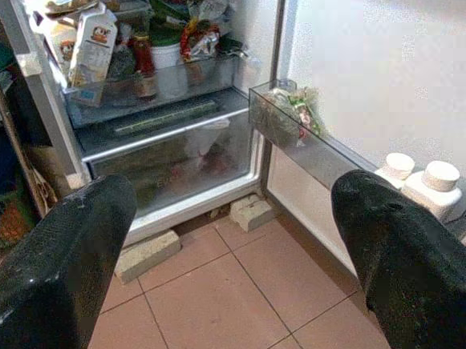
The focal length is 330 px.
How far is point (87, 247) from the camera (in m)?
0.067
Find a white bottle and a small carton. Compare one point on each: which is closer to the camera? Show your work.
White bottle: at (399, 166), depth ≈ 44.0 cm
Small carton: at (95, 38), depth ≈ 67.4 cm
Comparison: 44.0 < 67.4
Answer: white bottle
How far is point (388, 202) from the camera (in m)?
0.077
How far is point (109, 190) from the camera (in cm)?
8.4
